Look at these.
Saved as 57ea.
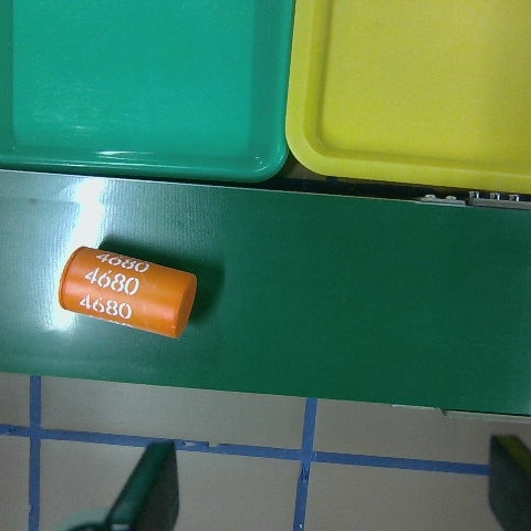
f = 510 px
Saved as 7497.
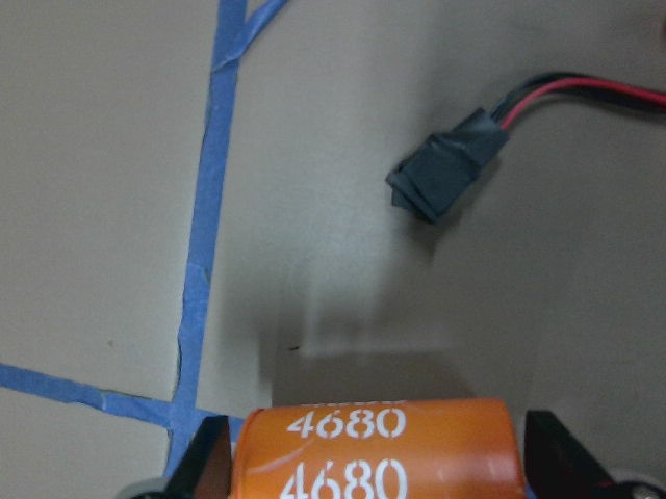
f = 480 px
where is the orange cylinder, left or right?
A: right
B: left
A
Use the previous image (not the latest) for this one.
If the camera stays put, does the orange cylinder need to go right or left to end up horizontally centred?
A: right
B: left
A
